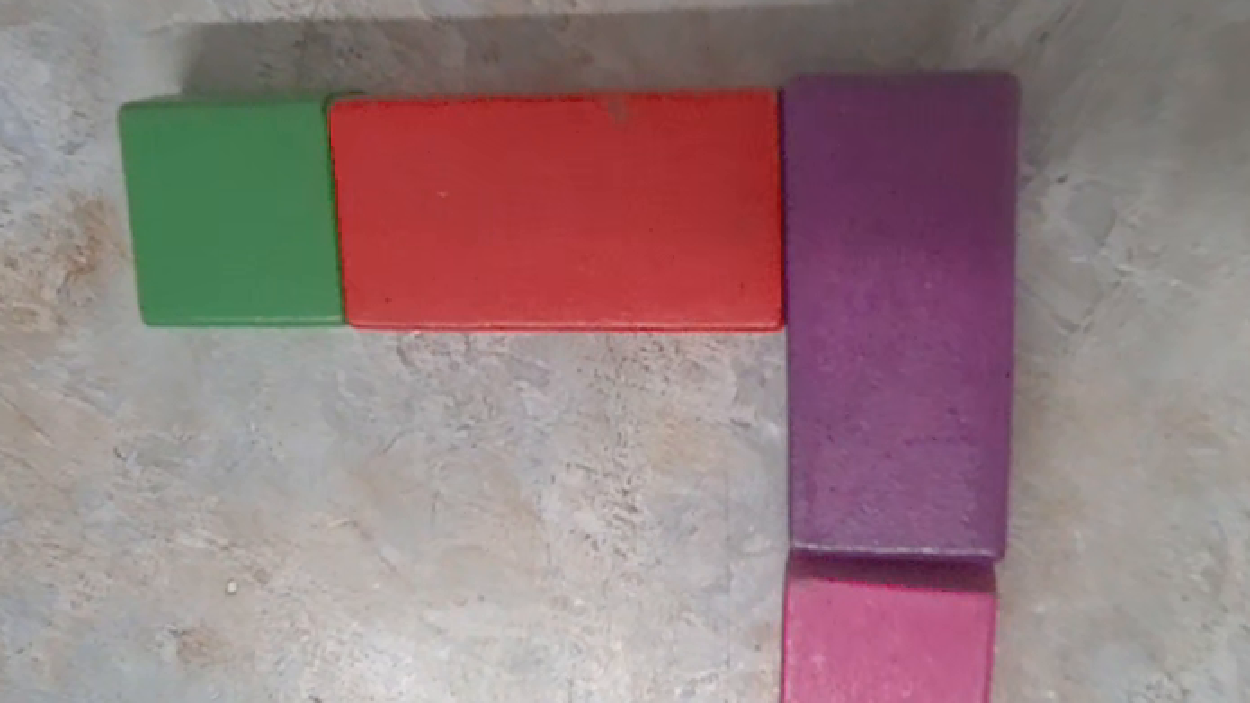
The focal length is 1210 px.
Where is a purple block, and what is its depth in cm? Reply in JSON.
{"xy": [896, 146], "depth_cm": 15.3}
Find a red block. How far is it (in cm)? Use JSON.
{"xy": [526, 213], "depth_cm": 16.3}
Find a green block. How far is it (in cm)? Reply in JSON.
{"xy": [225, 168], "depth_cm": 16.7}
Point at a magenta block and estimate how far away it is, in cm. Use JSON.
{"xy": [883, 624], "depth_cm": 16.6}
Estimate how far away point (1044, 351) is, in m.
0.171
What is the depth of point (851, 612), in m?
0.167
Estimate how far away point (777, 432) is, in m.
0.179
